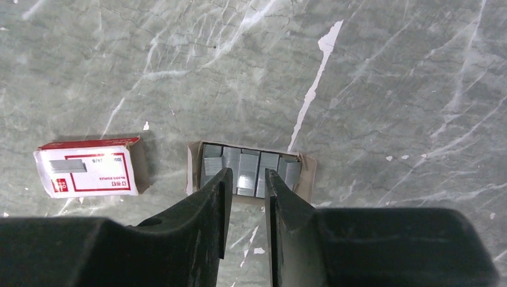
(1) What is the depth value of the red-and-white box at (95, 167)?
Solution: Approximately 17.5 centimetres.
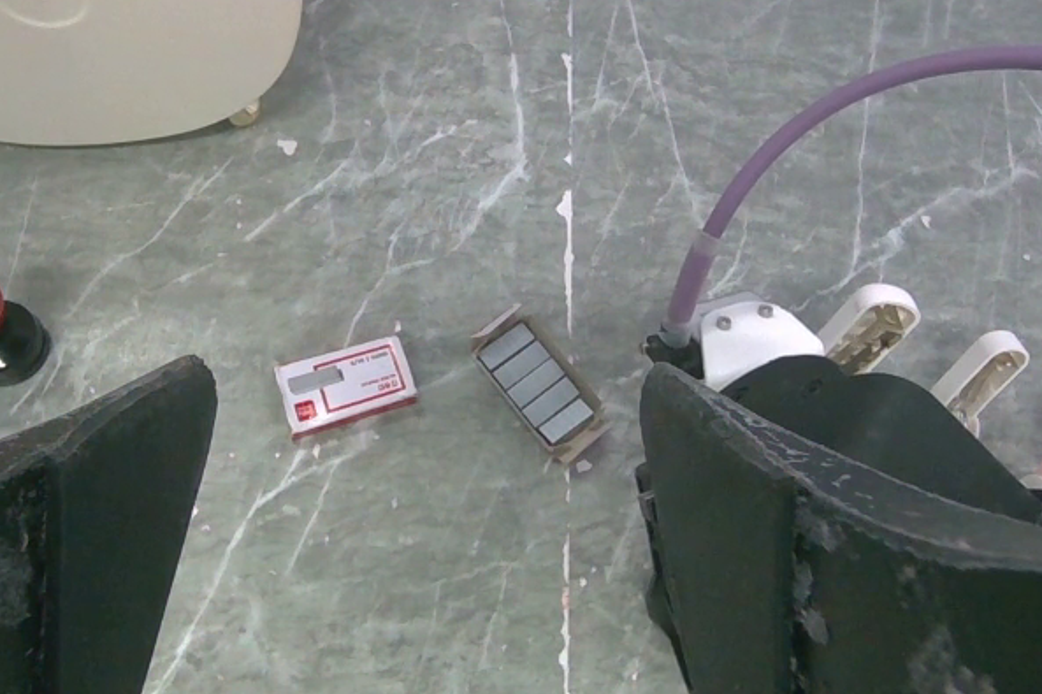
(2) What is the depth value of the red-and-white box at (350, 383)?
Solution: Approximately 39.9 centimetres.
